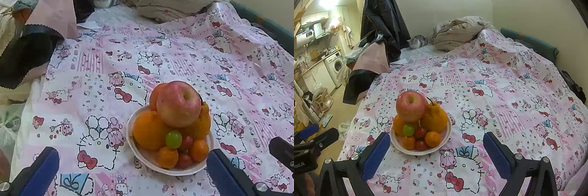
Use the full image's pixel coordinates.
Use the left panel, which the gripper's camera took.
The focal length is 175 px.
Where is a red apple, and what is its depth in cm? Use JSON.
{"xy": [179, 103], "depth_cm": 27.6}
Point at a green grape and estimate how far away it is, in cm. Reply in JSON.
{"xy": [173, 139], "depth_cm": 29.8}
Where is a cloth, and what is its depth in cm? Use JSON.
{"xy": [230, 65], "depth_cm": 66.4}
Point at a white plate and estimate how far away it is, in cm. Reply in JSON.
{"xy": [159, 168], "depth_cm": 29.7}
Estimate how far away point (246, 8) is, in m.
1.11
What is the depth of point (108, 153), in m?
0.33
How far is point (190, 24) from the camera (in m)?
0.88
